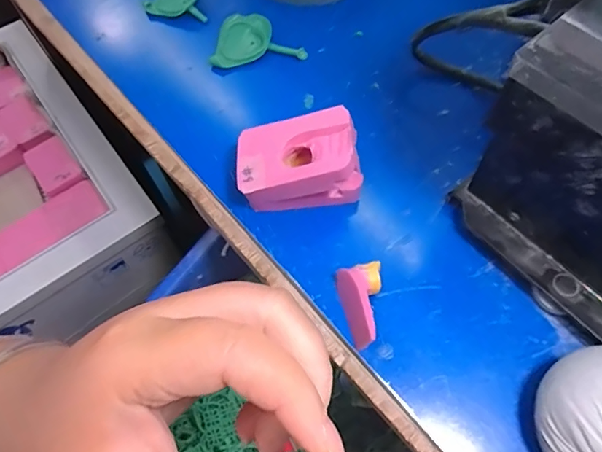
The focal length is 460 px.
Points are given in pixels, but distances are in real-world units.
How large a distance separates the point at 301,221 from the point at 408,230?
0.067 metres

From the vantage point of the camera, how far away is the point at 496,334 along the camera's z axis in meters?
0.256

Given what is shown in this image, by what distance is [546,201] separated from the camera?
9.23 inches

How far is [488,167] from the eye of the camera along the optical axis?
0.253m

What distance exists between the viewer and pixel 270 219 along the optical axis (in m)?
0.294

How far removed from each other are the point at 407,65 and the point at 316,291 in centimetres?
19.3

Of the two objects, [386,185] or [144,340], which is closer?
[144,340]

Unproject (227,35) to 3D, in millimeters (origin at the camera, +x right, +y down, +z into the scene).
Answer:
(-58, -152, 361)

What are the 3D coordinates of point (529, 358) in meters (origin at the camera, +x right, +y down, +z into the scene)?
(0.120, 0.069, 0.250)

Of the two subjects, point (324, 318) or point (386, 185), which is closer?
point (324, 318)

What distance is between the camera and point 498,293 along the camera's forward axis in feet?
0.873

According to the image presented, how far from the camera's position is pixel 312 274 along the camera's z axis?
27.6 centimetres

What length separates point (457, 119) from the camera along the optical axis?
32.7 centimetres

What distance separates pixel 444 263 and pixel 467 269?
0.013m

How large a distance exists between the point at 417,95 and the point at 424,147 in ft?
0.159

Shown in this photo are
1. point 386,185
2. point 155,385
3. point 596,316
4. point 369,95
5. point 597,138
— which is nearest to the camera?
point 155,385

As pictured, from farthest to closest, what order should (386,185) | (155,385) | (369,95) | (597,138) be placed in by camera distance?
(369,95)
(386,185)
(597,138)
(155,385)

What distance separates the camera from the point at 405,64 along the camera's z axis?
1.152 feet

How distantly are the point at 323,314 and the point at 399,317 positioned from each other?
0.137ft

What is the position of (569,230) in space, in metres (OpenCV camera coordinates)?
(0.135, 0.002, 0.234)

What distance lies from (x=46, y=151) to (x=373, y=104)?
42.9cm

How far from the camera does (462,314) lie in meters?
0.262

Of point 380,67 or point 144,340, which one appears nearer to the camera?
point 144,340
